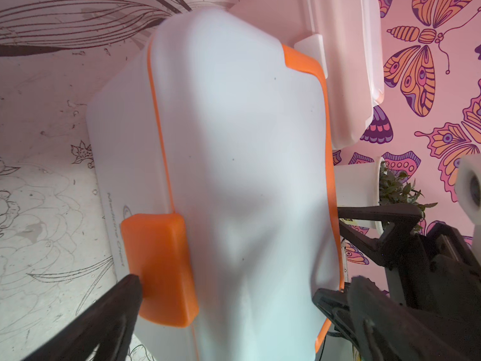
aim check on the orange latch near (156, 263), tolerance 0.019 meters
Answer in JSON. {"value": false}
